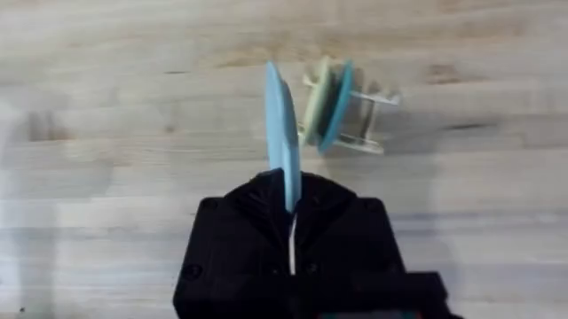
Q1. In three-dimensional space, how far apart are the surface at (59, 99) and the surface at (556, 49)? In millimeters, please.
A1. 694 mm

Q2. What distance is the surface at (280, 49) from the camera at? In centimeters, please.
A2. 45.1 cm

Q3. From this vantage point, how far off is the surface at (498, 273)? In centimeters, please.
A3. 41.2 cm

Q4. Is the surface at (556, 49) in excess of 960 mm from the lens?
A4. no

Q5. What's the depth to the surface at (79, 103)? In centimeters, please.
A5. 50.2 cm

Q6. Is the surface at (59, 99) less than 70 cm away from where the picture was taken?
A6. yes

